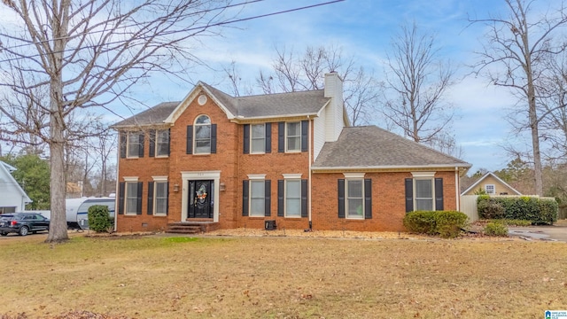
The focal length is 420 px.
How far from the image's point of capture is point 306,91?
23094 mm

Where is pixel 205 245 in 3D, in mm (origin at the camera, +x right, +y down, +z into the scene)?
(-2662, 2966, 14531)

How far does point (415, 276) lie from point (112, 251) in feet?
32.4

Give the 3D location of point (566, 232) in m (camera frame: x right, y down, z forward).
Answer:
(13.37, 3.45, 19.98)

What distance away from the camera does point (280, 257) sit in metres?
11.6

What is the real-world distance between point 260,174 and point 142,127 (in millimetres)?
5894

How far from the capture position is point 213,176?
809 inches

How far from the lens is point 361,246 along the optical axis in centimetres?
1377

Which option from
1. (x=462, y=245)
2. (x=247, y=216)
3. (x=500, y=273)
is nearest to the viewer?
(x=500, y=273)

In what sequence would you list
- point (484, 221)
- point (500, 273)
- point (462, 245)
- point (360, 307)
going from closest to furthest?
1. point (360, 307)
2. point (500, 273)
3. point (462, 245)
4. point (484, 221)

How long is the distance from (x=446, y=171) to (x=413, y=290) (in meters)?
11.5

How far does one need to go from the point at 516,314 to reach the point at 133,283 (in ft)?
22.4

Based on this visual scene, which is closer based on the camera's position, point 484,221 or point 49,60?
point 49,60

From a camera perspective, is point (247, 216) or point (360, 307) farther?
point (247, 216)

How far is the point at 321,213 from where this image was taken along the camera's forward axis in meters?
19.5

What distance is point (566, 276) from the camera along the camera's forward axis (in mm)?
8438

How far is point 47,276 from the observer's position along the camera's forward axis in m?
9.49

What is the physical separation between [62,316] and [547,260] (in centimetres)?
1060

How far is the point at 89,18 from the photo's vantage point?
1639 cm

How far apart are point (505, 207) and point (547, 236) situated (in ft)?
30.2

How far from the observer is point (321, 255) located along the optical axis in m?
11.8

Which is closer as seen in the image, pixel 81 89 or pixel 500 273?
pixel 500 273

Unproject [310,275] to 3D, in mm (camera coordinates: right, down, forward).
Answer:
(574, 2454, 8984)
